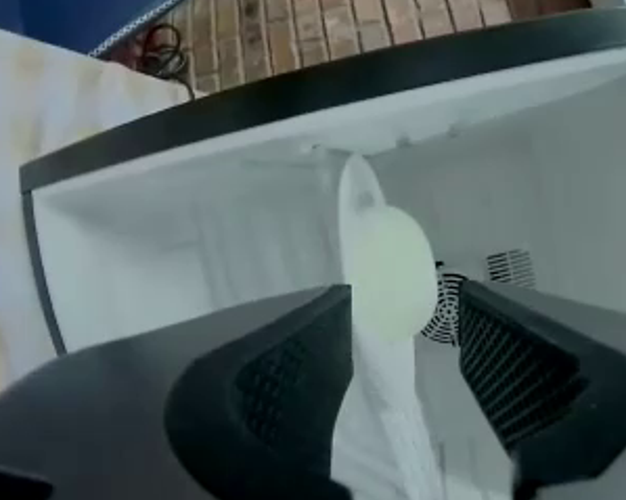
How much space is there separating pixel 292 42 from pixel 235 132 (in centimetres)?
49.0

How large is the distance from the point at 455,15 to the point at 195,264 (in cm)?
54.4

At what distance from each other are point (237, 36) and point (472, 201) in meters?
0.550

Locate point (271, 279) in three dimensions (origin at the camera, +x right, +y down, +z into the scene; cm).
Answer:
(-4.6, 3.2, 37.4)

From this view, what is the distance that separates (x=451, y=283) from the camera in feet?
1.027

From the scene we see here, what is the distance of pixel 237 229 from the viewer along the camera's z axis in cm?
36.6

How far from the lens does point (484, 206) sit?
0.946ft

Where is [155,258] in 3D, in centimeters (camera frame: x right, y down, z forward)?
(-15.0, 1.4, 31.7)

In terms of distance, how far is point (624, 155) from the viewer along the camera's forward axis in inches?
4.64

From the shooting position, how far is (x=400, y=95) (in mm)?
111

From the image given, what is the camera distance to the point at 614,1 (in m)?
0.217

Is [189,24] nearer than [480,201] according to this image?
No

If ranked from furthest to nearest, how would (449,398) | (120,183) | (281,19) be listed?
1. (281,19)
2. (449,398)
3. (120,183)

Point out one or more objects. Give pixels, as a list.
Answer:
- plate (373, 235)

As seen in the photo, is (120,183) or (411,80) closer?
(411,80)

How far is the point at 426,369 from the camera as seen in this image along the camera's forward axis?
13.87 inches

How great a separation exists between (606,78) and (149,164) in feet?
0.778

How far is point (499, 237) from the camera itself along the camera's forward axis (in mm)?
292
